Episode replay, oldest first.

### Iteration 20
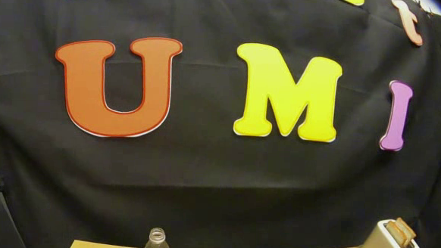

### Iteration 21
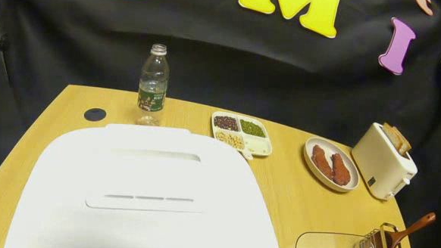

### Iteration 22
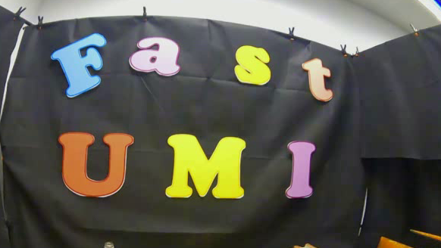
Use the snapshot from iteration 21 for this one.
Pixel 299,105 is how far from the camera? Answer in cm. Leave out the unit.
85.1

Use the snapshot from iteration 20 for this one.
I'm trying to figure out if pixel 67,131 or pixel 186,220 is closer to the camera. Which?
pixel 67,131

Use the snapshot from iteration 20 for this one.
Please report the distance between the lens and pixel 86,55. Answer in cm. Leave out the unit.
53.0

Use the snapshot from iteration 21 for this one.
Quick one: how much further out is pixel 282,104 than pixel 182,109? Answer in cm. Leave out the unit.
21.0

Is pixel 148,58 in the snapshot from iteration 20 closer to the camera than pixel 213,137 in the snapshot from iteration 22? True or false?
True

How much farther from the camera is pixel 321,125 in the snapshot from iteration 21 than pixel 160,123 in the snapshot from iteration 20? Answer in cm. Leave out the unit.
28.4

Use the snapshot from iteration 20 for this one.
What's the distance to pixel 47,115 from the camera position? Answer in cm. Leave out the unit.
52.5

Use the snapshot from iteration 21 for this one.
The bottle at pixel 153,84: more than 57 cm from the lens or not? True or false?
False

